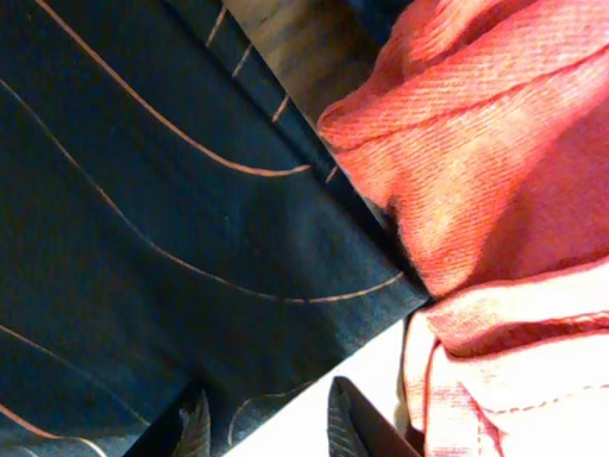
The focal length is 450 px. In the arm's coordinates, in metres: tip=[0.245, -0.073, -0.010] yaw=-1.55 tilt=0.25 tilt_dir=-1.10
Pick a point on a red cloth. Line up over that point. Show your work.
Red cloth: at (521, 133)
Going straight down, the gripper lands at: (256, 395)
Gap right in the picture ~ 0.028 m
Gap up in the picture ~ 0.058 m
Picture right, in the arm's axes = (cos(yaw), sin(yaw)) = (cos(-1.55), sin(-1.55)) = (0.021, -1.000)
Picture up, in the arm's axes = (-sin(yaw), cos(yaw)) = (1.000, 0.021)
Move = gap right * picture right + gap up * picture up = 0.028 * (0.021, -1.000) + 0.058 * (1.000, 0.021) = (0.059, -0.027) m
New position = tip + move = (0.245, -0.073) + (0.059, -0.027) = (0.304, -0.100) m
Distance to move = sqrt(0.059**2 + (-0.027)**2) = 0.065 m
Lined up before moving (within 0.02 m)? 0.065 >= 0.02, so no
